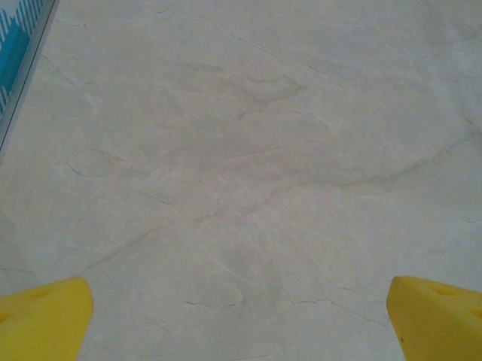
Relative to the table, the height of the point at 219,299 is 0.00 metres.
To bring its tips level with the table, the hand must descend 0.21 metres.
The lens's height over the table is 0.31 metres.
